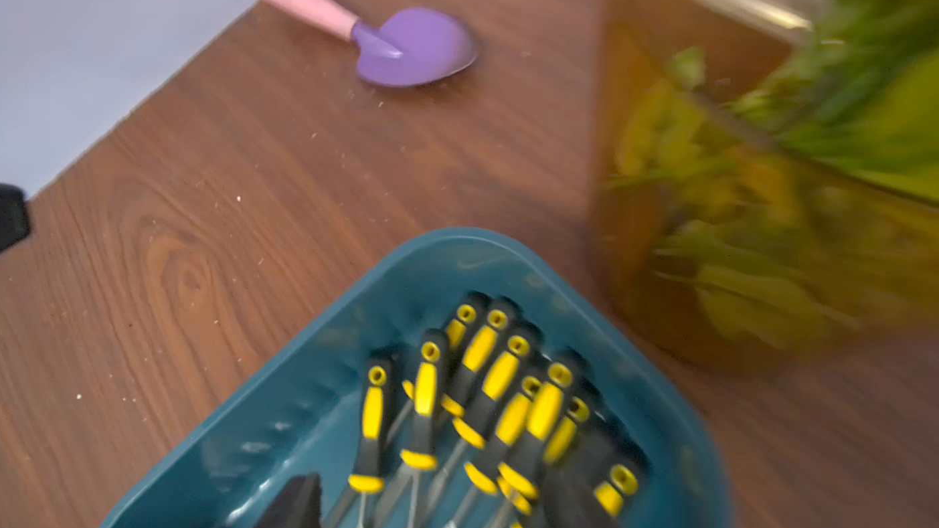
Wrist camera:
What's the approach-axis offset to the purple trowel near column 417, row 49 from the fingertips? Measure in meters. 0.325 meters ahead.
